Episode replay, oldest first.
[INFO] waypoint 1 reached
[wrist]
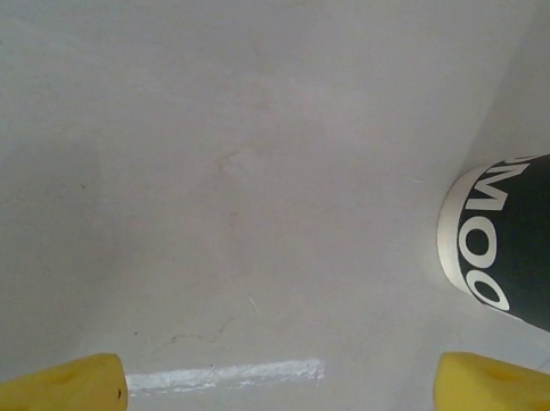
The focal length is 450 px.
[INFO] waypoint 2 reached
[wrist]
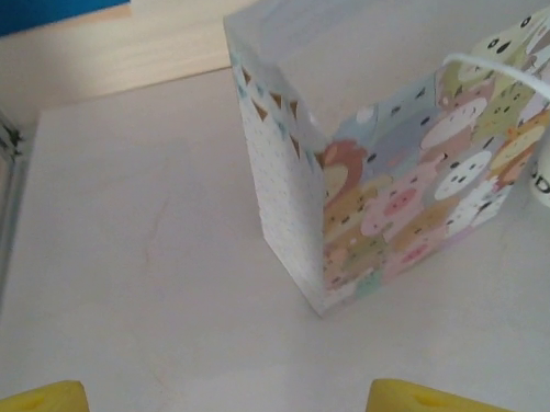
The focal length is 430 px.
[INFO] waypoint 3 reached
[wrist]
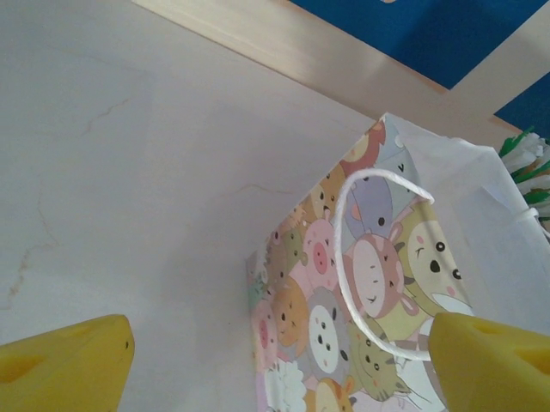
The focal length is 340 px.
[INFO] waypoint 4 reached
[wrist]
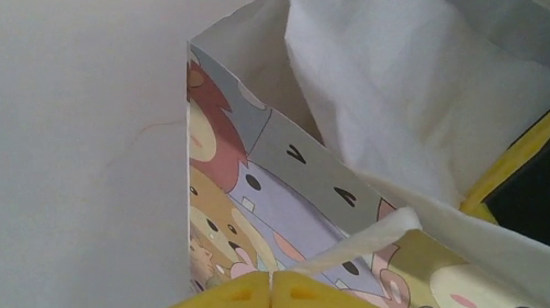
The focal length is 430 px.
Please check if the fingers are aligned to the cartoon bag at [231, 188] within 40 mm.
Yes
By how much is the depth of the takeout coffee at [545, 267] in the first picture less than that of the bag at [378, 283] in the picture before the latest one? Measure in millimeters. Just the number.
77
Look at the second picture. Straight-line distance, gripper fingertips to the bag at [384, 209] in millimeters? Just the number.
227
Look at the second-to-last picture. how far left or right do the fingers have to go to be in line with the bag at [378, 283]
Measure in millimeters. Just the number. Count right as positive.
+64
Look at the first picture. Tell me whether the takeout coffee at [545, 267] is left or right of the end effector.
right
